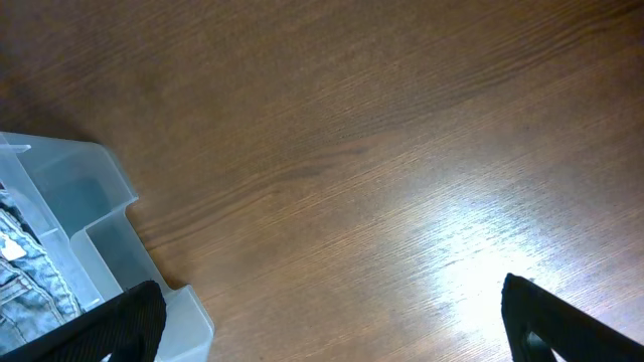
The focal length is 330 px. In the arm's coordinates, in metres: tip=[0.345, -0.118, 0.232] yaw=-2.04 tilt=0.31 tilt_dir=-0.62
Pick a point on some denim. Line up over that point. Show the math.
Denim: pixel (38, 303)
Going straight down, the gripper lands at: (308, 186)
Offset right in the image ≈ -0.234 m
Offset up in the image ≈ -0.095 m
Image right, in the arm's axes = (cos(yaw), sin(yaw)) = (cos(-2.04), sin(-2.04)) = (-0.452, -0.892)
Image up, in the arm's axes = (-sin(yaw), cos(yaw)) = (0.892, -0.452)
Move = offset right × image right + offset up × image up = -0.234 × (-0.452, -0.892) + (-0.095) × (0.892, -0.452) = (0.021, 0.252) m
Goal = tip + move = (0.345, -0.118) + (0.021, 0.252) = (0.366, 0.134) m
Distance to move = √(0.021² + 0.252²) = 0.253 m
Lined up before the move (within 0.02 m)? 0.253 ≥ 0.02, so no
